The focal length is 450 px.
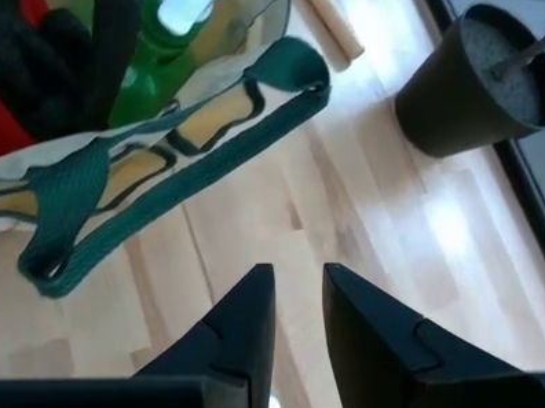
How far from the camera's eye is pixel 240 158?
19.3 cm

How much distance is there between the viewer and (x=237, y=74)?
0.18m

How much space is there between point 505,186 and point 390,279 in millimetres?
205

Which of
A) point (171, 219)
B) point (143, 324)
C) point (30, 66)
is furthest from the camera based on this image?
point (171, 219)

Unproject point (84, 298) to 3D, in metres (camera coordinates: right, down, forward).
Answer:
(-0.108, 0.054, 0.254)

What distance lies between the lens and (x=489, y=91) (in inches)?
13.28

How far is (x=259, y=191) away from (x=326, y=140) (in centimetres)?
8.6

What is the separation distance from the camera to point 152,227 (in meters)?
0.29

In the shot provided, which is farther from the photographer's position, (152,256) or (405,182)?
(405,182)

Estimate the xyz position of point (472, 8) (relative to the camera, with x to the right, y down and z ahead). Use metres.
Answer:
(0.165, -0.161, 0.373)

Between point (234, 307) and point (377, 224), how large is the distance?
31.0 centimetres

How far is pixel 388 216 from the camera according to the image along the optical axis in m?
0.38

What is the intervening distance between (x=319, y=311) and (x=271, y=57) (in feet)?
0.64

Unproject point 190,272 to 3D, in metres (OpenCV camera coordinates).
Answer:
(-0.053, 0.044, 0.288)

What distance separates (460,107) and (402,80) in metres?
0.10

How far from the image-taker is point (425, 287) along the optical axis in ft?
1.23

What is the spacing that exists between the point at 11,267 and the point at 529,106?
406 mm

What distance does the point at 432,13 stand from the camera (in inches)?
20.55

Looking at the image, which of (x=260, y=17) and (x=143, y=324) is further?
(x=143, y=324)

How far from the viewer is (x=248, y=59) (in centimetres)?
18.8

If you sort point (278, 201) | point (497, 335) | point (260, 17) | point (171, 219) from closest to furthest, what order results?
1. point (260, 17)
2. point (171, 219)
3. point (278, 201)
4. point (497, 335)

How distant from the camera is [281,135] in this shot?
0.20 m

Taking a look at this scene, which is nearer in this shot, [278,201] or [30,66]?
[30,66]
